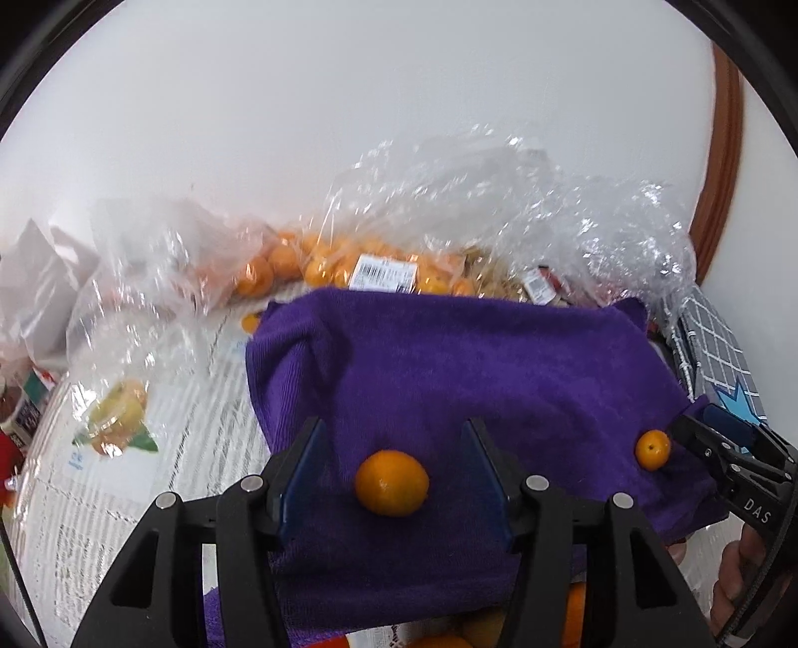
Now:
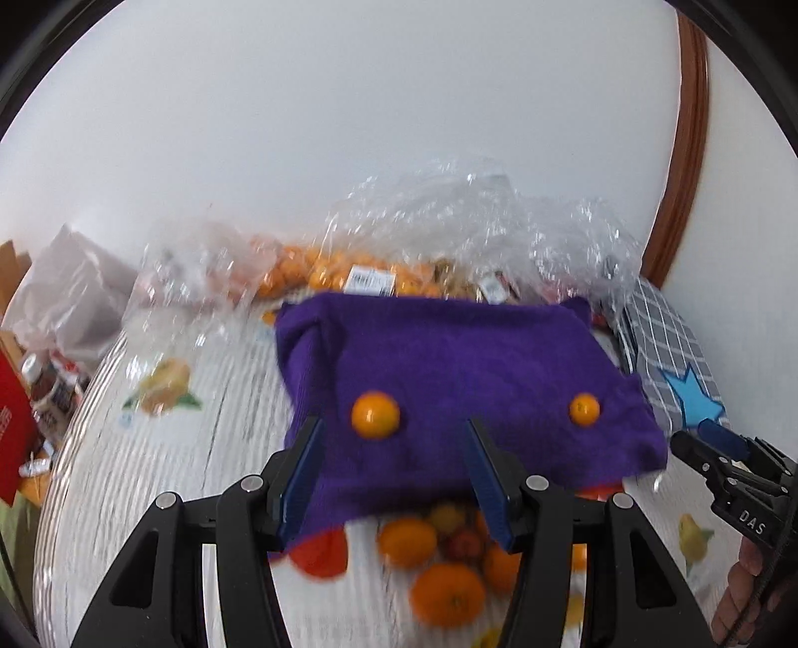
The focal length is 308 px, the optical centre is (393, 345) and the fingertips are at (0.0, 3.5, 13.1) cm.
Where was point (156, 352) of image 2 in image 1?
[106, 374]
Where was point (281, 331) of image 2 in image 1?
[262, 341]
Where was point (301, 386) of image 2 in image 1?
[283, 426]
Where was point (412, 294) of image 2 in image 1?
[438, 291]
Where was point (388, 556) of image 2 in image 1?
out of view
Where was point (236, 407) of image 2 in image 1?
[199, 451]
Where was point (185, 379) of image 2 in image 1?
[140, 408]
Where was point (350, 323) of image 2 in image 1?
[356, 330]
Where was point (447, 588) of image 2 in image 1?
out of view
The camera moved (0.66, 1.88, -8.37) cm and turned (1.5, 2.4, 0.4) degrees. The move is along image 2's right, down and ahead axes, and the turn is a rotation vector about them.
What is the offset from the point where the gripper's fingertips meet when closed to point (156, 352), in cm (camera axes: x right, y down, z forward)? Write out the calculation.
Match in image 1: (106, 374)
Lens distortion: too large to triangulate
Depth by eye ≈ 24.4 cm
Right of the camera ≈ -24.2 cm
Down from the camera ≈ 0.7 cm
From the fingertips = (right, down, depth) − fingertips = (-24.2, 0.7, 24.4) − (0.0, 3.5, 13.1) = (-24.2, -2.8, 11.3) cm
If I closed now, would that point be between the fingertips? no
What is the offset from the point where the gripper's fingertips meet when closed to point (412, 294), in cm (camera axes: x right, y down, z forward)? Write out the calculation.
Match in image 1: (438, 291)
Lens distortion: too large to triangulate
Depth by eye ≈ 35.3 cm
Right of the camera ≈ 2.1 cm
Down from the camera ≈ -6.0 cm
From the fingertips = (right, down, depth) − fingertips = (2.1, -6.0, 35.3) − (0.0, 3.5, 13.1) = (2.1, -9.5, 22.2) cm
If I closed now, would that point be between the fingertips? no
